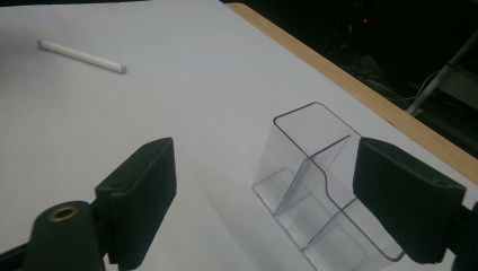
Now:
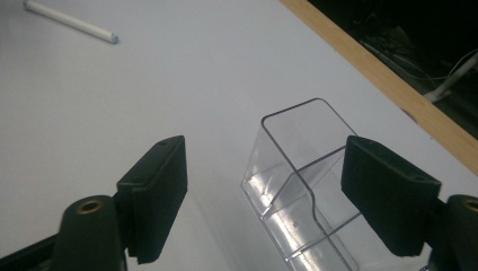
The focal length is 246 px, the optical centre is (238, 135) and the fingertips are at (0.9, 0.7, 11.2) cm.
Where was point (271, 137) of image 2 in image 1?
[283, 132]
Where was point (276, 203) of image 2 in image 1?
[287, 199]
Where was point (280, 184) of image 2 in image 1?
[289, 181]
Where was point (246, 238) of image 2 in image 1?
[263, 235]
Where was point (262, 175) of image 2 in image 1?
[271, 178]
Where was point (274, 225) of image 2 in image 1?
[287, 221]
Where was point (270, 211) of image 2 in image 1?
[282, 208]
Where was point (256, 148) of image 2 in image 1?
[268, 147]
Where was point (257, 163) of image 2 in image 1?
[267, 165]
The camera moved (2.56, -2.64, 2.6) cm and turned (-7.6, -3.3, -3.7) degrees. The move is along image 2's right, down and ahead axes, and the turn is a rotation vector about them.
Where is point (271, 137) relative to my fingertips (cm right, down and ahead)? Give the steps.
In image 1: (283, 132)
Lens distortion: small
With the camera's turn undone = (283, 132) rotated by (7.6, 3.3, 3.7) degrees = (300, 102)
Parallax in y = 102 − 137 = -35 px
Pixels from centre = 102 − 135 = -33 px
Depth = (focal length × move down − pixels from centre × move ahead) / parallax = (246 × (-2.64) − (-33) × 2.6) / (-35) = (-649.44 − (-85.8)) / (-35) = -563.64 / (-35) = 16.1 cm
Right of the camera = (x − centre x) × depth / focal length = (271 − 238) × 16.1 / 246 = 2.2 cm
Down from the camera = (y − centre y) × depth / focal length = (137 − 135) × 16.1 / 246 = 0.1 cm
Offset = (right, down, depth) − fingertips = (2.2, 0.1, 16.1) − (0.9, 0.7, 11.2) = (1.3, -0.6, 4.9) cm
Between the fingers? no
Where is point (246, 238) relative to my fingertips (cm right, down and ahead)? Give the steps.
In image 1: (263, 235)
Lens distortion: small
With the camera's turn undone = (263, 235) rotated by (7.6, 3.3, 3.7) degrees = (271, 201)
Parallax in y = 201 − 238 = -37 px
Pixels from centre = 201 − 135 = 66 px
Depth = (focal length × move down − pixels from centre × move ahead) / parallax = (246 × (-2.64) − 66 × 2.6) / (-37) = (-649.44 − 171.6) / (-37) = -821.04 / (-37) = 22.2 cm
Right of the camera = (x − centre x) × depth / focal length = (246 − 238) × 22.2 / 246 = 0.7 cm
Down from the camera = (y − centre y) × depth / focal length = (238 − 135) × 22.2 / 246 = 9.3 cm
Offset = (right, down, depth) − fingertips = (0.7, 9.3, 22.2) − (0.9, 0.7, 11.2) = (-0.2, 8.6, 11.0) cm
Between the fingers? no
